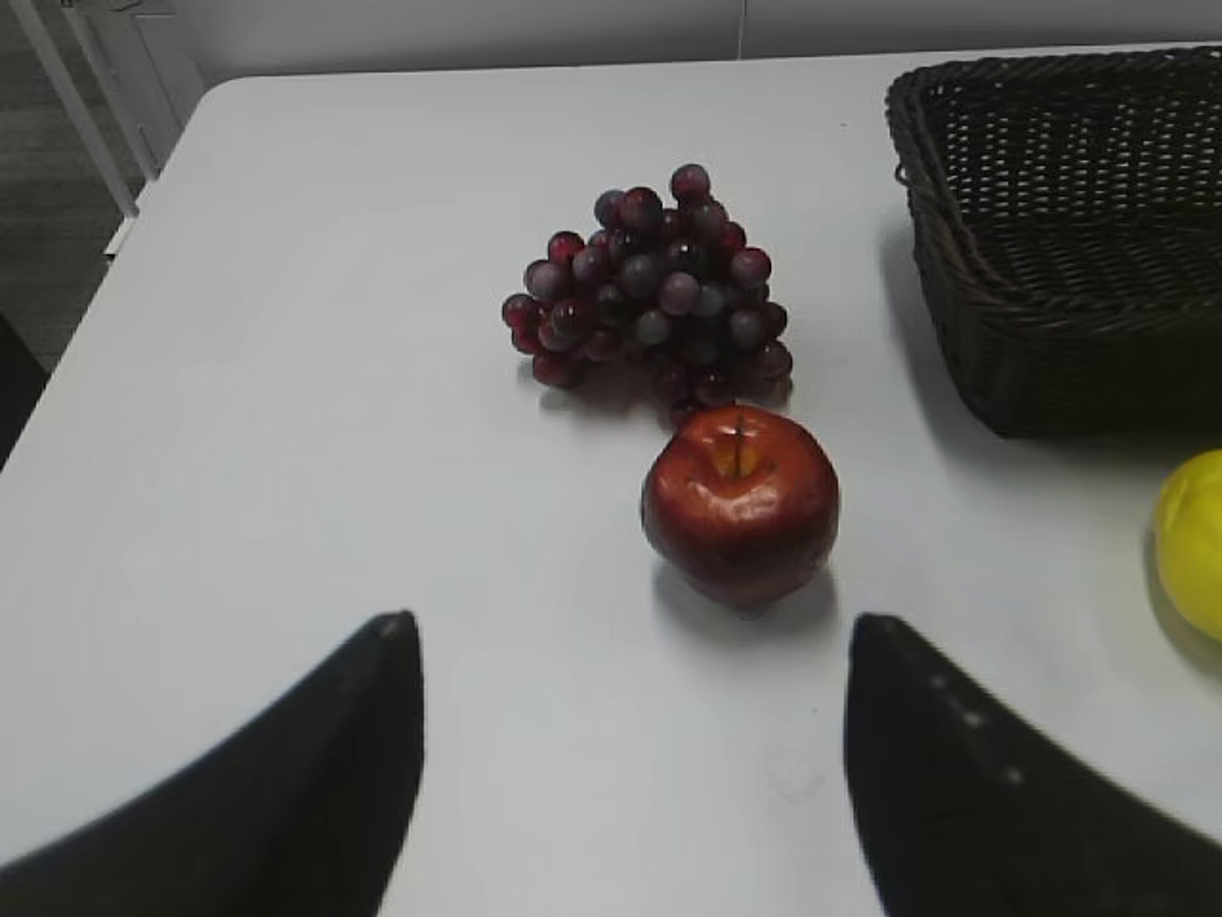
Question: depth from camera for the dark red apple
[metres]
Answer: 0.337

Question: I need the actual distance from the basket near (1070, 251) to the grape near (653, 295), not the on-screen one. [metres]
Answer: 0.240

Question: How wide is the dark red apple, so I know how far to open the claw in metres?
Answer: 0.074

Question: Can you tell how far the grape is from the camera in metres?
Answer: 0.434

